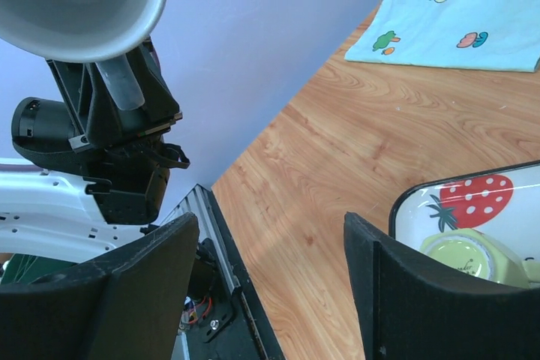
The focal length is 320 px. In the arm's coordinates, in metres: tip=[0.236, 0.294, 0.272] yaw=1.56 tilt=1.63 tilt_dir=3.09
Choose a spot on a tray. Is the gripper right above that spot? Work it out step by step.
Tray: pixel (527, 191)
Spot straight below the gripper: (441, 356)
Error right in the image ≈ 0.132 m
Error up in the image ≈ 0.126 m
Image right, in the arm's axes = (cos(yaw), sin(yaw)) = (cos(1.56), sin(1.56)) = (0.011, 1.000)
Image up, in the arm's axes = (-sin(yaw), cos(yaw)) = (-1.000, 0.011)
Move = error right · image right + error up · image up = 0.132 · (0.011, 1.000) + 0.126 · (-1.000, 0.011) = (-0.125, 0.133) m
New position = tip + move = (0.236, 0.294) + (-0.125, 0.133) = (0.111, 0.427) m
Length of the move = √((-0.125)² + 0.133²) = 0.183 m
Lined up (within 0.02 m)? 0.183 ≥ 0.02, so no
